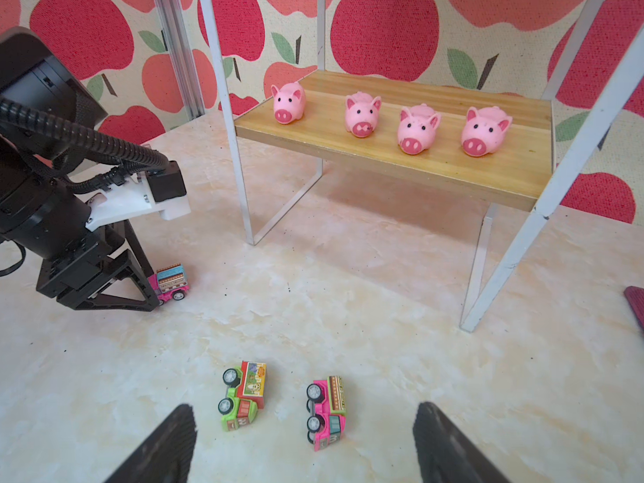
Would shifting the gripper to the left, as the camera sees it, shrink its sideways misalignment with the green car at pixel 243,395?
yes
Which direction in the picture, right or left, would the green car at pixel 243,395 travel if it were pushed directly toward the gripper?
right
